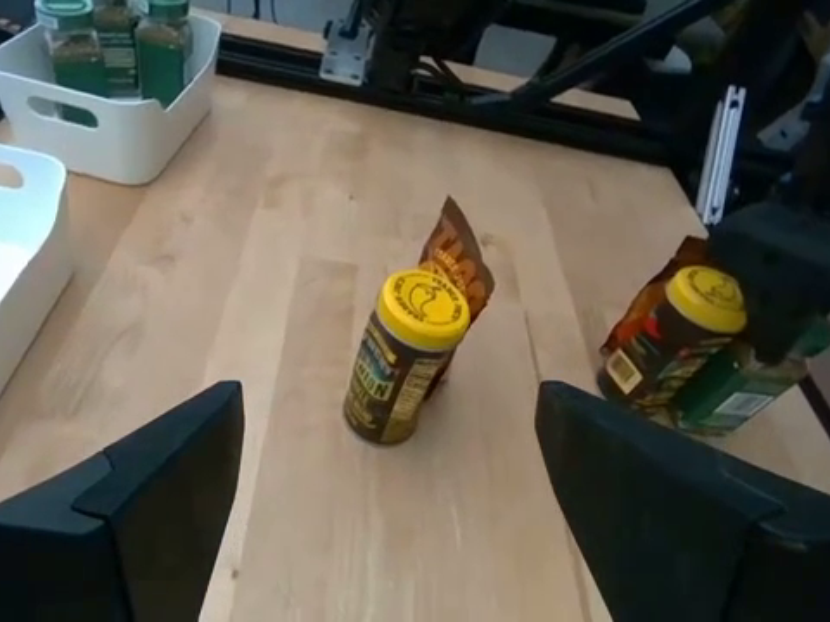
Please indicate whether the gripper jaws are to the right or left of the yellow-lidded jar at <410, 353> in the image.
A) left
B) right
A
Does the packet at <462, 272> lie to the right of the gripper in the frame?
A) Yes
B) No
A
